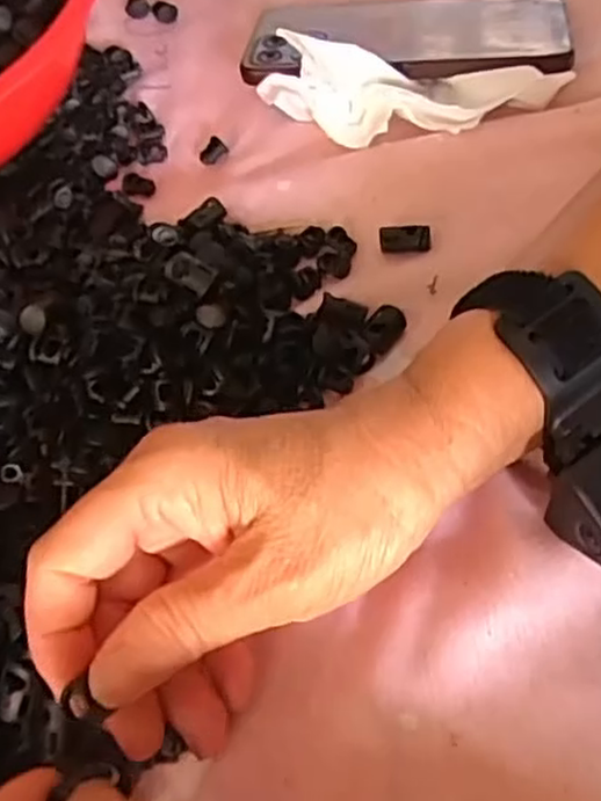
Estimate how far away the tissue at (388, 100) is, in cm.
36.4
